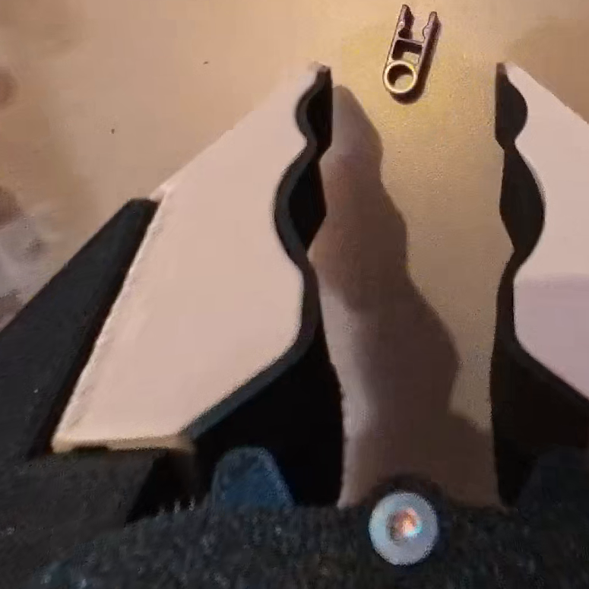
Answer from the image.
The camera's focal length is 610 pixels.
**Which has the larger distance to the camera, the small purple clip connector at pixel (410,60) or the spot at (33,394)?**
The small purple clip connector at pixel (410,60), I'd say.

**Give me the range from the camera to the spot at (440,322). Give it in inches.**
Approximately 6.2in.

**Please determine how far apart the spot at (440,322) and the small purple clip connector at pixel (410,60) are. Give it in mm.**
About 68mm, straight-line.

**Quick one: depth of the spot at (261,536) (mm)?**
That's 59mm.

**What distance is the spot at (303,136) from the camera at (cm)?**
Looks like 10.5cm.

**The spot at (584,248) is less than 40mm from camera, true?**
No

